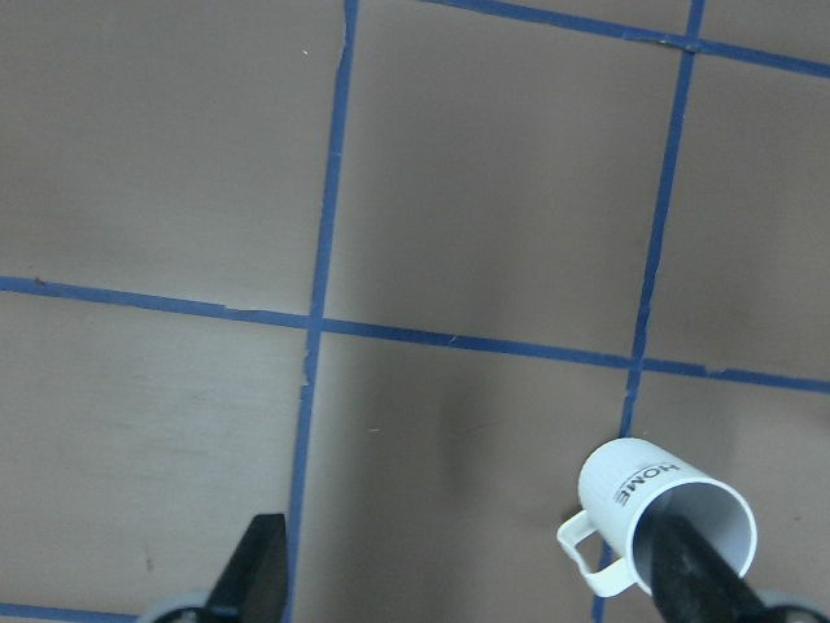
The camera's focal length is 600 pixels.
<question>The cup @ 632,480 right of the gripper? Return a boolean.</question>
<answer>true</answer>
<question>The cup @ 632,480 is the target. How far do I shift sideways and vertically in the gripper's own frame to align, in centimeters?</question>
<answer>12.4 centimeters right, 7.6 centimeters down</answer>
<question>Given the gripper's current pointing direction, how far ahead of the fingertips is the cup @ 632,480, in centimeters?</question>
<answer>22.2 centimeters</answer>
